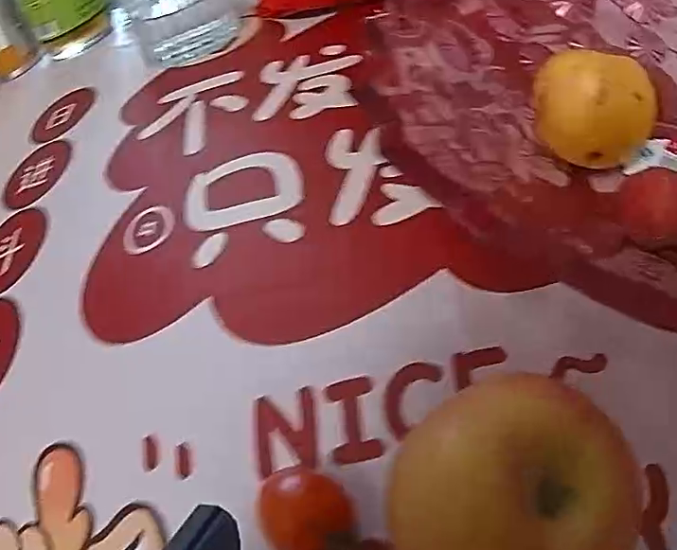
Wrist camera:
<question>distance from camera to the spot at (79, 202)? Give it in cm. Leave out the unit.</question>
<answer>30.7</answer>
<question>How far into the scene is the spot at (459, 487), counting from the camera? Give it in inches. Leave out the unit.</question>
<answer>4.4</answer>
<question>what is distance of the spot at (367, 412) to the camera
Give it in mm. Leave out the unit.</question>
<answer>192</answer>
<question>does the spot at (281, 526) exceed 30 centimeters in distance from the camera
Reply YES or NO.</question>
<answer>NO</answer>
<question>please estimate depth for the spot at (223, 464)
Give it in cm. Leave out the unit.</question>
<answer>19.0</answer>
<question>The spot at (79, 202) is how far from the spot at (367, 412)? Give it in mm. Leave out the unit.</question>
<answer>215</answer>
